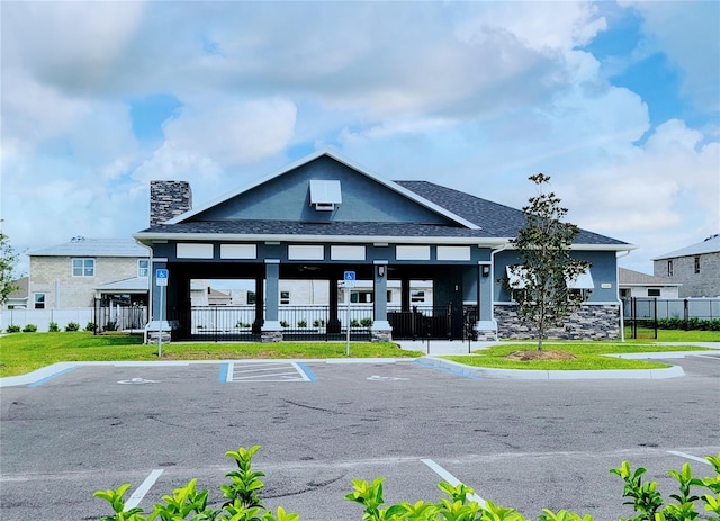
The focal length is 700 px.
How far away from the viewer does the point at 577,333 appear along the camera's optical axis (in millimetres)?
30625

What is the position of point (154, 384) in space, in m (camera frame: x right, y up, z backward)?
(-4.53, -2.73, -15.34)

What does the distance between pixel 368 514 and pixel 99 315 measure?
38.8 metres

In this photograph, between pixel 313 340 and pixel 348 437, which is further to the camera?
pixel 313 340

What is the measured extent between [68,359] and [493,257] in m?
17.6

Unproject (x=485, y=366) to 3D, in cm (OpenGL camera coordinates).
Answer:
(314, -265, -1741)

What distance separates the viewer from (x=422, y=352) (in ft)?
75.7

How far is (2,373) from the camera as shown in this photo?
16500mm

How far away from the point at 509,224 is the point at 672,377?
1548 centimetres

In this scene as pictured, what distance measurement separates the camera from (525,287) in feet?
67.0

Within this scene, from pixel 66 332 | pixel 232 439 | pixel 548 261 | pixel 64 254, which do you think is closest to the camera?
pixel 232 439

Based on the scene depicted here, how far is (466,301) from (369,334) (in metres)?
4.38

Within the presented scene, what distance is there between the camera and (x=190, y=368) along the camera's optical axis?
1900cm

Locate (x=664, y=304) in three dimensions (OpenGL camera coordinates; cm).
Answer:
(1978, -285, -4522)

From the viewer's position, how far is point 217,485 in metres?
6.93

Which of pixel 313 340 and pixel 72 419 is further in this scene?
pixel 313 340

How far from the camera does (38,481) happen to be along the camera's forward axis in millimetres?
7211

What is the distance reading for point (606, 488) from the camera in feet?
22.3

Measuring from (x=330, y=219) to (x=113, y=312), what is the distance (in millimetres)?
18653

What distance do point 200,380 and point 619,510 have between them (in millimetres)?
11524

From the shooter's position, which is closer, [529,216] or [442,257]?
[529,216]

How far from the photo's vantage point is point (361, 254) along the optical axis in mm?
26844

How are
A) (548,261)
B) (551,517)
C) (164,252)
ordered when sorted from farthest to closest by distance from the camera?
1. (164,252)
2. (548,261)
3. (551,517)
